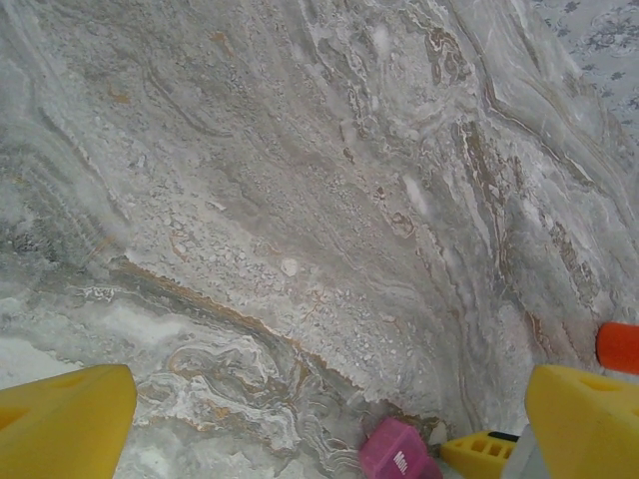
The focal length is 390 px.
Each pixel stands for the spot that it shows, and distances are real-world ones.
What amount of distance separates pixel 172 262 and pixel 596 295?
45.9cm

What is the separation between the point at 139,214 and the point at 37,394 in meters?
0.12

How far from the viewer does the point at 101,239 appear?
0.575 feet

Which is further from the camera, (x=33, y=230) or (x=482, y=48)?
(x=482, y=48)

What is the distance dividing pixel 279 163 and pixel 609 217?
1.441 ft

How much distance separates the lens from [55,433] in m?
0.07

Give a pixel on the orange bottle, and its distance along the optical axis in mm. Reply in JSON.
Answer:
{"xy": [619, 346], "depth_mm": 416}

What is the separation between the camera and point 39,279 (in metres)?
0.16

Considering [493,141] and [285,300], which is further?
[493,141]

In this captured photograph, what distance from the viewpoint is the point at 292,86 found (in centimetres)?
23.2

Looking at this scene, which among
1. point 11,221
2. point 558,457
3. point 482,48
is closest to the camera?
point 558,457

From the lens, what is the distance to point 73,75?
6.74 inches

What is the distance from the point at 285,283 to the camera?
225 millimetres

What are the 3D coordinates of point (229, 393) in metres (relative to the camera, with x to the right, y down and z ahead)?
(-0.050, 0.081, 0.205)

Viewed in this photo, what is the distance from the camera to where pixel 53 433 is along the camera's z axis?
0.07 meters

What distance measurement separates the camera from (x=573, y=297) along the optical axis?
1.341 feet

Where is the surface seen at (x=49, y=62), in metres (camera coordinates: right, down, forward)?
(-0.118, -0.076, 0.167)

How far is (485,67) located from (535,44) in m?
0.10
